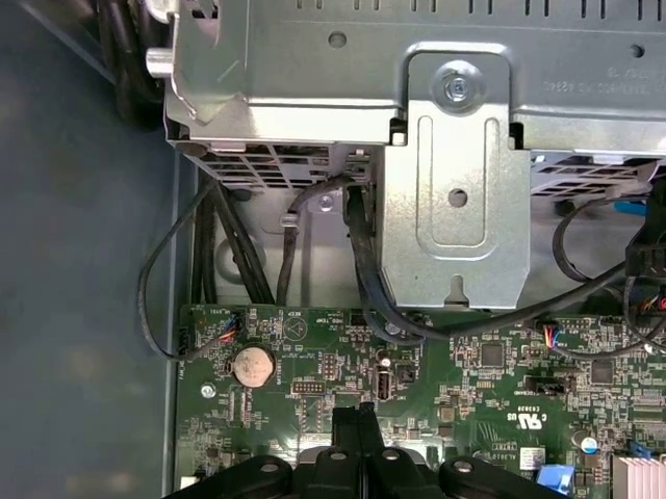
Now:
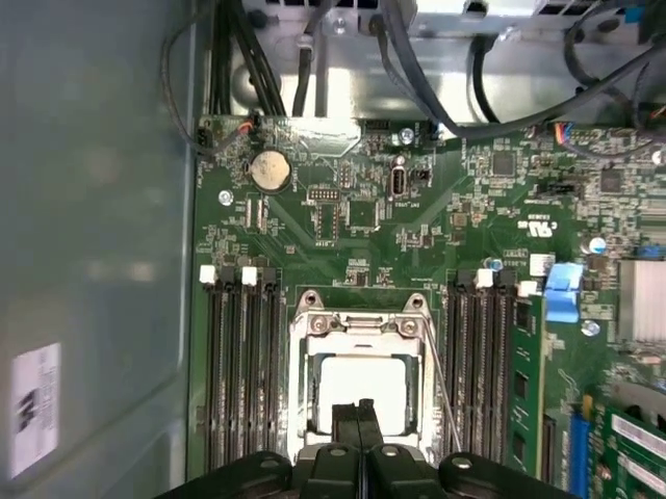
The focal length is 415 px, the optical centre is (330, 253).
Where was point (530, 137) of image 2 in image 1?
[519, 327]
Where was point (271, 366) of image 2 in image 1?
out of view
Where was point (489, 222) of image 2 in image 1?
[477, 415]
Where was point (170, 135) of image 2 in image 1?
[148, 353]
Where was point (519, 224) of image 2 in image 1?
[509, 416]
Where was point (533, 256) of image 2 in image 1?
[522, 449]
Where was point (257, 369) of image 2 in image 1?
out of view
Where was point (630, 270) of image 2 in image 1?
[623, 470]
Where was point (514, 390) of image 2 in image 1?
out of view
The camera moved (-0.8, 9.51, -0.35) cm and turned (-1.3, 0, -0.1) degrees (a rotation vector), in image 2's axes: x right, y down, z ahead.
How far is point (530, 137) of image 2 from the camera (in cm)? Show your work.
In image 1: (519, 327)
Lens distortion: small
With the camera's turn undone = (519, 327) rotated by (1.3, 0, 0.1) degrees = (518, 318)
Parallax in y = 318 - 137 = 181 px
Pixels from centre = 318 - 253 = 65 px
Depth = (focal length · move down - pixels from centre · move ahead) / parallax = (415 · 9.51 - 65 · (-0.35)) / 181 = (3946.65 - (-22.75)) / 181 = 3969.4 / 181 = 21.9 cm
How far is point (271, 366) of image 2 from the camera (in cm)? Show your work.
In image 1: out of view, so can't triangulate
Depth by eye ≈ 21.4 cm
